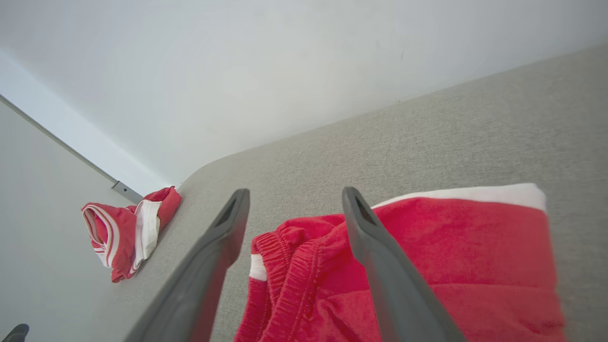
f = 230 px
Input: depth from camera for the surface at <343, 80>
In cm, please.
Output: Approximately 48.6 centimetres.
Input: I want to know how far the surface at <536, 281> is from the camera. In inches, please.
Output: Approximately 3.7 inches.
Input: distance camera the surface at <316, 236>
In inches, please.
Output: Approximately 6.5 inches.
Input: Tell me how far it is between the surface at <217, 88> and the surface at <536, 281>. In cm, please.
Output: Approximately 67.4 centimetres.
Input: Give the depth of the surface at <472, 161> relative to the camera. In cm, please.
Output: Approximately 18.7 centimetres.
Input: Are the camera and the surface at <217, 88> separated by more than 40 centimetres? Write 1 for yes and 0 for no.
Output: 1
